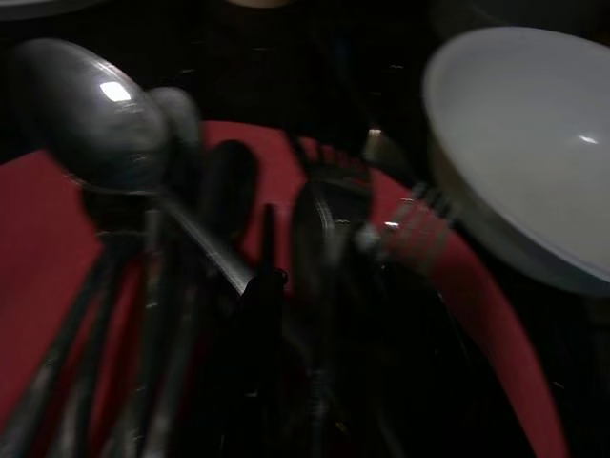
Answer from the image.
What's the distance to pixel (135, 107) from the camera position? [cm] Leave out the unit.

15.0

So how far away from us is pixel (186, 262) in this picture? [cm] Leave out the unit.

12.0

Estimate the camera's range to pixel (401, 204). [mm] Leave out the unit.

161

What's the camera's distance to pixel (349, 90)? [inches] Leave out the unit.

9.6

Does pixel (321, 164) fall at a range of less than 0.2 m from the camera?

yep

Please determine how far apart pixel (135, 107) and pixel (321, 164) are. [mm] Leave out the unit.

74

